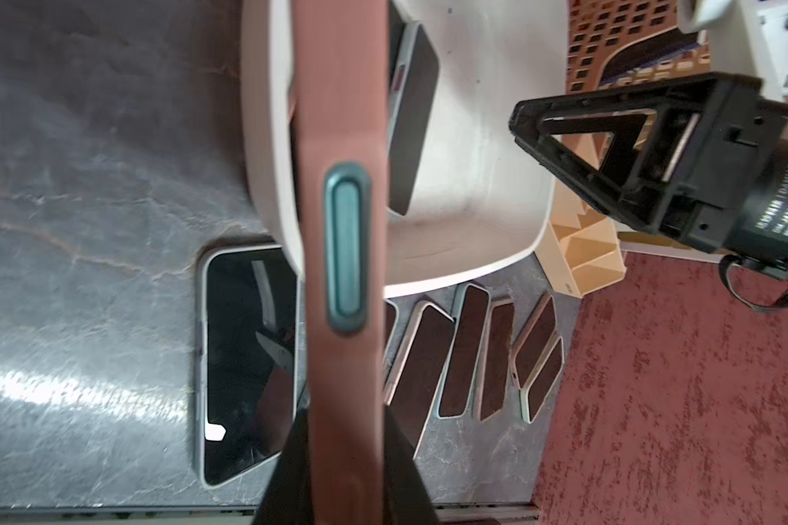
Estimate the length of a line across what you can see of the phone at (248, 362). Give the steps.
Physical size ≈ 15.4 cm
Edges: (248, 246), (248, 470)
Apparent size = 470 − 246 = 224 px
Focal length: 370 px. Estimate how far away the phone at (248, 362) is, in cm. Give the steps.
Distance = focal length × physical size ÷ apparent size = 370 × 15.4 ÷ 224 = 25.4 cm
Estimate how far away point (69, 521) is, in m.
0.20
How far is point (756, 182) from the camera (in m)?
0.17
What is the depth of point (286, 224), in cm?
18.1
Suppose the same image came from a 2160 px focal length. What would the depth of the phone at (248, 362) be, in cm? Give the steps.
Distance = focal length × physical size ÷ apparent size = 2160 × 15.4 ÷ 224 = 148.5 cm
